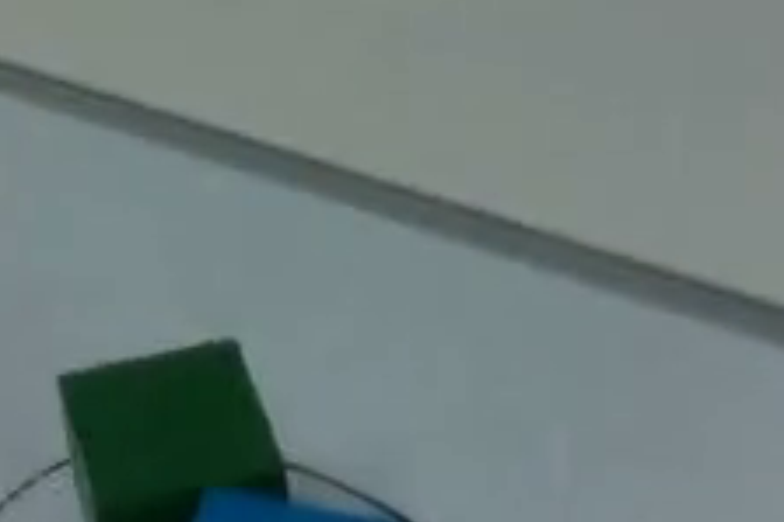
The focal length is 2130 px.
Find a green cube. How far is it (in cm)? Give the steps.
Location: (166, 429)
Opposite edges: (81, 507), (279, 451)
Size in the image = √((279 − 81)² + (507 − 451)²) = 206 px
Actual size ≈ 5.1 cm
Distance from the camera = focal length × actual size / size in the image = 2130 × 5.1 / 206 = 52.7 cm
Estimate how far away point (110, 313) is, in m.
0.649
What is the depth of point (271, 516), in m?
0.505
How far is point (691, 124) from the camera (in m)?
0.683
